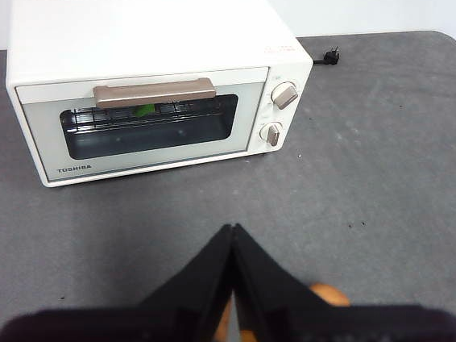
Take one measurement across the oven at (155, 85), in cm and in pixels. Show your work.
Real size ≈ 35.9 cm
Endpoints: (6, 88), (305, 84)
Apparent size = sqrt((305 - 6)^2 + (88 - 84)^2) = 299 px
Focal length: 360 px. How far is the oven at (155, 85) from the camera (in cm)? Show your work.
Distance = focal length * real size / apparent size = 360 * 35.9 / 299 = 43.2 cm
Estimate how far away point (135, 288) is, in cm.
46.1
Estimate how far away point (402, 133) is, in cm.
73.7
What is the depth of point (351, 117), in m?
0.75
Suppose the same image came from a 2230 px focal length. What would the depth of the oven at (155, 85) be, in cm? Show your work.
Distance = focal length * real size / apparent size = 2230 * 35.9 / 299 = 267.7 cm
